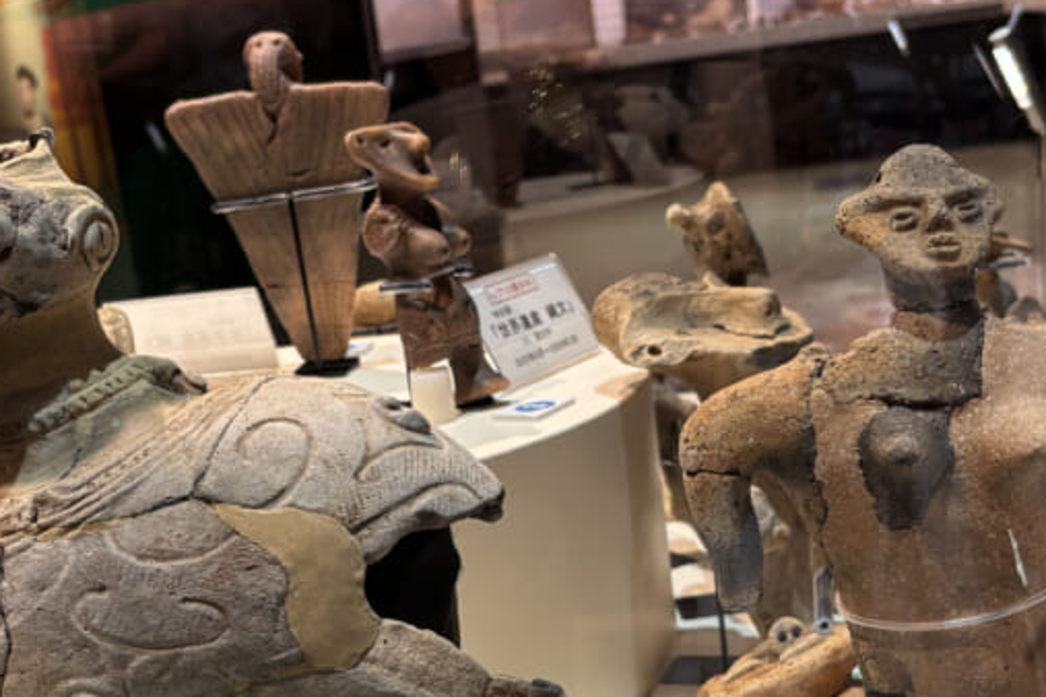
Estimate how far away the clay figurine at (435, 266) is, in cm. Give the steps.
Opposite edges: (377, 124), (473, 407)
True span ~ 16.6 cm
Span in the image = sqrt((473 - 377)**2 + (407 - 124)**2) = 299 px
Focal length ~ 1650 px
Depth = focal length * true span / span in the image = 1650 * 16.6 / 299 = 91.6 cm
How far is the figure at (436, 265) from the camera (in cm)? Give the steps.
Opposite edges: (377, 125), (473, 407)
True span ~ 16.5 cm
Span in the image = sqrt((473 - 377)**2 + (407 - 125)**2) = 298 px
Depth = focal length * true span / span in the image = 1650 * 16.5 / 298 = 91.4 cm
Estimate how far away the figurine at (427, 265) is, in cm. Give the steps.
Opposite edges: (376, 125), (473, 407)
True span ~ 16.6 cm
Span in the image = sqrt((473 - 376)**2 + (407 - 125)**2) = 298 px
Depth = focal length * true span / span in the image = 1650 * 16.6 / 298 = 91.9 cm
